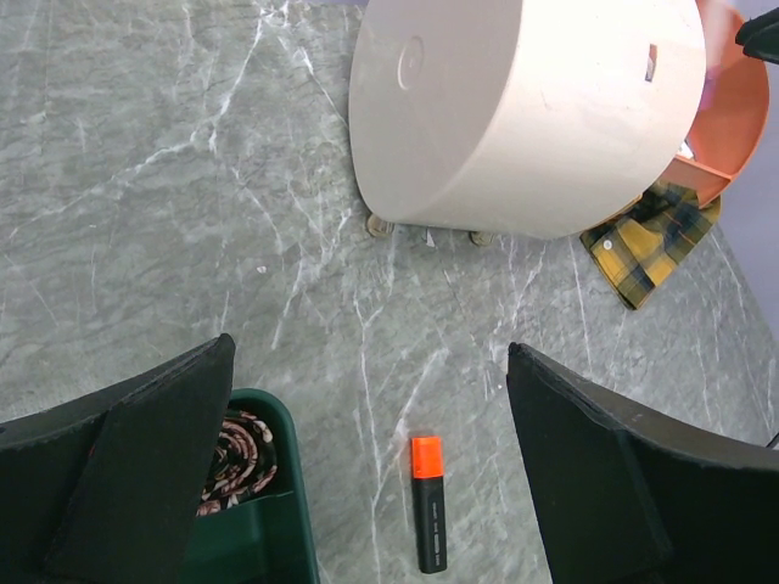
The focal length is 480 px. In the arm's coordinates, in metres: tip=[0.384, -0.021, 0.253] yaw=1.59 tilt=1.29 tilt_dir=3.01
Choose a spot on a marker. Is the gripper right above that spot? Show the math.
Marker: at (426, 449)
Where the gripper would land: (256, 410)
Offset right in the picture ~ 0.159 m
Offset up in the picture ~ -0.013 m
Picture right, in the arm's axes = (cos(yaw), sin(yaw)) = (cos(1.59), sin(1.59)) = (-0.019, 1.000)
Picture up, in the arm's axes = (-sin(yaw), cos(yaw)) = (-1.000, -0.019)
Move = offset right * picture right + offset up * picture up = 0.159 * (-0.019, 1.000) + (-0.013) * (-1.000, -0.019) = (0.010, 0.159) m
New position = tip + move = (0.384, -0.021) + (0.010, 0.159) = (0.394, 0.138) m
Length of the move = sqrt(0.010**2 + 0.159**2) = 0.159 m
Lined up (within 0.02 m)? 0.159 >= 0.02, so no
